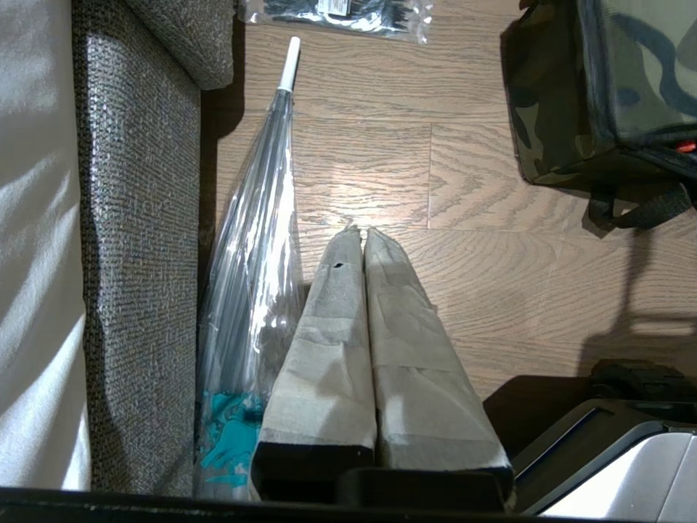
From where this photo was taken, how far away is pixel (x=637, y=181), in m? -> 0.544 m
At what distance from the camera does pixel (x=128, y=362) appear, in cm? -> 30.5 cm
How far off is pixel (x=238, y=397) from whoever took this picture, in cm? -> 49.3 cm
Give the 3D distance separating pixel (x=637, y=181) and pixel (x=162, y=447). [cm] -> 55.7 cm
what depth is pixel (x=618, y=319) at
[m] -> 0.604 m
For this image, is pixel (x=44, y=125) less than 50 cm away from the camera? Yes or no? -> yes
